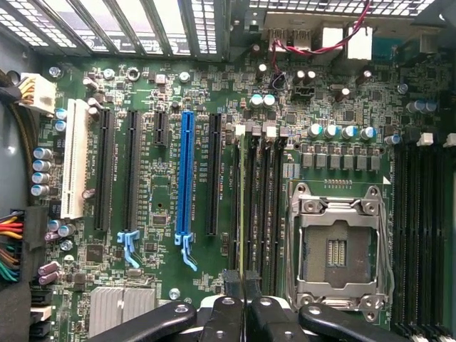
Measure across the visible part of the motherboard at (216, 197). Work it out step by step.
Physical size ≈ 27.6 cm
Opposite edges: (36, 201), (395, 195)
Apparent size = √((395 - 36)² + (201 - 195)²) = 359 px
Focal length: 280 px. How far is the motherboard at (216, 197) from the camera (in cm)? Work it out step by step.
Depth = focal length · physical size / apparent size = 280 · 27.6 / 359 = 21.5 cm
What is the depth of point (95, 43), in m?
0.199
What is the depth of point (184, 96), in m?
0.217
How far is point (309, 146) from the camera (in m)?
0.217
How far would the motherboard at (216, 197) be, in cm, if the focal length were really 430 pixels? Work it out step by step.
Depth = focal length · physical size / apparent size = 430 · 27.6 / 359 = 33.1 cm
